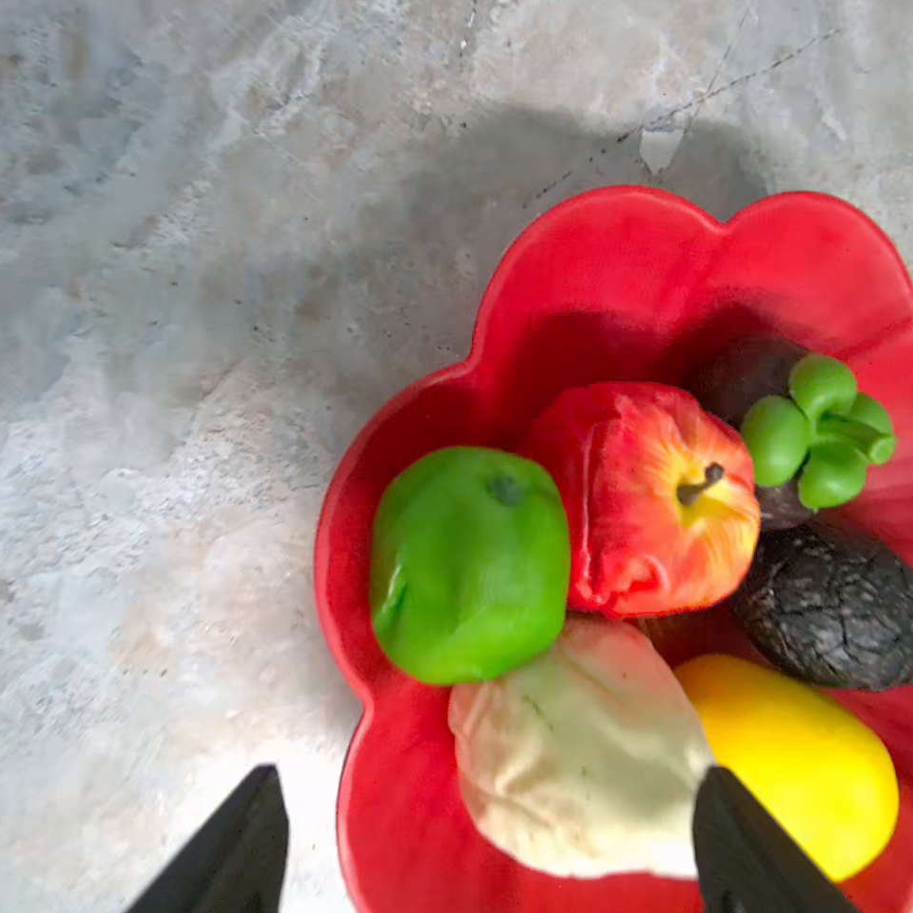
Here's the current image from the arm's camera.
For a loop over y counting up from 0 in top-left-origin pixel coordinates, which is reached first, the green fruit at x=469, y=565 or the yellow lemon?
The green fruit
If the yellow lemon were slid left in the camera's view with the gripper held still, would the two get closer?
Yes
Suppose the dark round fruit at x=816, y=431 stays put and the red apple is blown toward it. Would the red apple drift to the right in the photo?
Yes
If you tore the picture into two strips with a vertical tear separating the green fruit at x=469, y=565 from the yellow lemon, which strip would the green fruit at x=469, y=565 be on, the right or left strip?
Left
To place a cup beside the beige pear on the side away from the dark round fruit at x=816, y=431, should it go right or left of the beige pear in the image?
Left
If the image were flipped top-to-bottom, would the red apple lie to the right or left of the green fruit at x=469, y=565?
Right
